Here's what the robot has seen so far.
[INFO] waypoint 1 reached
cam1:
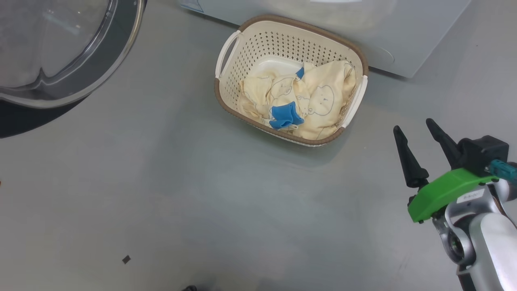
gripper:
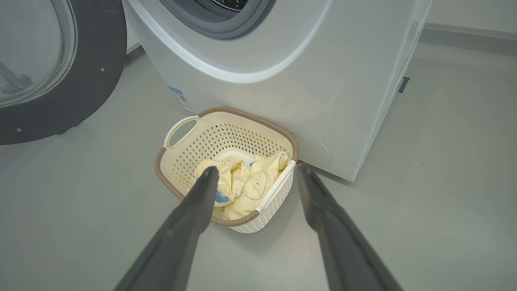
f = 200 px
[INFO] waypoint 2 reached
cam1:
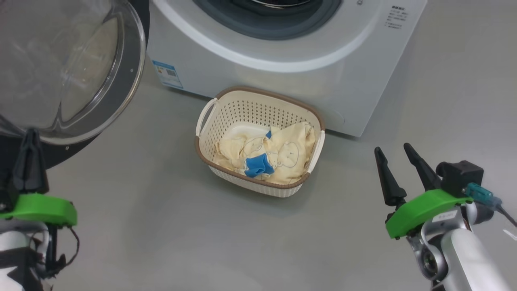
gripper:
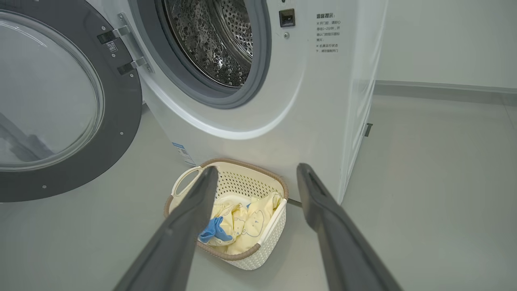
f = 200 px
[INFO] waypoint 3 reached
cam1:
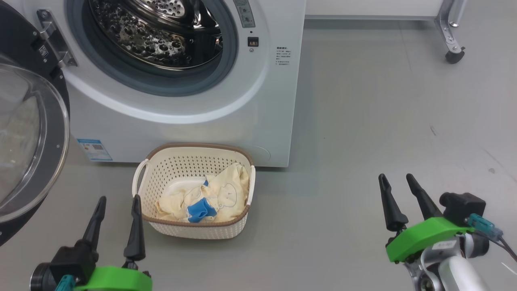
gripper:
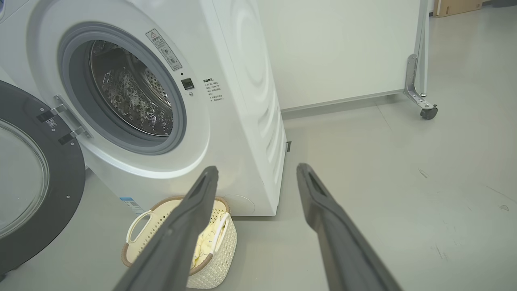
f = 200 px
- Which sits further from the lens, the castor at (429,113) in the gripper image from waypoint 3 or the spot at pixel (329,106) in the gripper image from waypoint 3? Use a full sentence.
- When the spot at pixel (329,106) in the gripper image from waypoint 3 and the castor at (429,113) in the gripper image from waypoint 3 are compared by camera distance, the farther is the spot at pixel (329,106) in the gripper image from waypoint 3.
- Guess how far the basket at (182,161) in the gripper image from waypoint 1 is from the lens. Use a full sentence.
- From the lens, the basket at (182,161) in the gripper image from waypoint 1 is about 49.1 centimetres away.
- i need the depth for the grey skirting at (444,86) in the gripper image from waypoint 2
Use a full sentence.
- In camera coordinates, the grey skirting at (444,86) in the gripper image from waypoint 2 has a depth of 75.5 centimetres.
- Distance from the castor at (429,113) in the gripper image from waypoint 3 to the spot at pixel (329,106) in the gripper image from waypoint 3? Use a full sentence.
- As the crow flies, the spot at pixel (329,106) in the gripper image from waypoint 3 to the castor at (429,113) in the gripper image from waypoint 3 is 45.1 centimetres.
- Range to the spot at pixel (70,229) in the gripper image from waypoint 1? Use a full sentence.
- The spot at pixel (70,229) in the gripper image from waypoint 1 has a depth from the camera of 55.3 centimetres.
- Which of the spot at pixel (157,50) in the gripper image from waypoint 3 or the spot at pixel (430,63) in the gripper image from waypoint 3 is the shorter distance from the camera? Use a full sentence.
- Between the spot at pixel (157,50) in the gripper image from waypoint 3 and the spot at pixel (430,63) in the gripper image from waypoint 3, the lens is nearest to the spot at pixel (157,50) in the gripper image from waypoint 3.
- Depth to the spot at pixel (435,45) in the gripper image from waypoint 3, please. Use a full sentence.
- The camera's distance to the spot at pixel (435,45) in the gripper image from waypoint 3 comes out to 143.1 centimetres.
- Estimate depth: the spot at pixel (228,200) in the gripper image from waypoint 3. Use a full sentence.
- Looking through the camera, the spot at pixel (228,200) in the gripper image from waypoint 3 is about 61.4 centimetres away.
